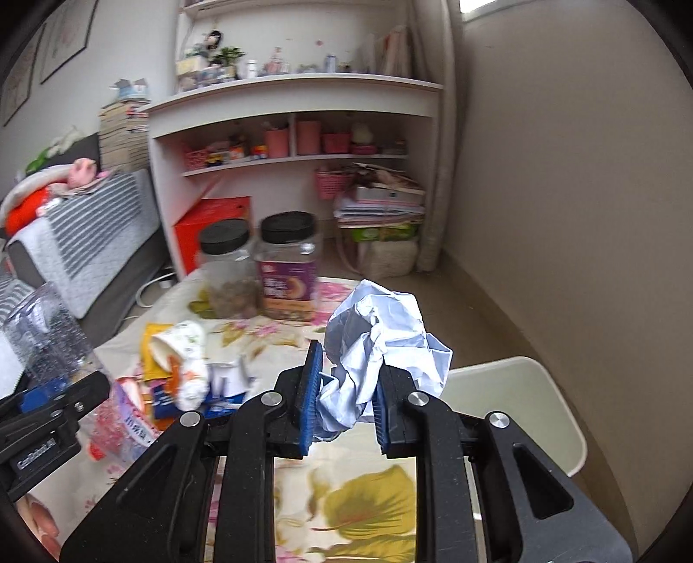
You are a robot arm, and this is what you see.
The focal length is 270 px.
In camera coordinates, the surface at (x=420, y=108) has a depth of 0.73 metres.
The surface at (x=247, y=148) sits 0.97 metres from the camera.
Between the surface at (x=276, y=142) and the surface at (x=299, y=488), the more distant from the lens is the surface at (x=276, y=142).
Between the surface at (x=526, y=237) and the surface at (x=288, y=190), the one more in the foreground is the surface at (x=526, y=237).
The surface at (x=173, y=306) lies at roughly 0.48 metres from the camera.
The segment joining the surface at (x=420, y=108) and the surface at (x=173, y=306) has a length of 0.92 metres.
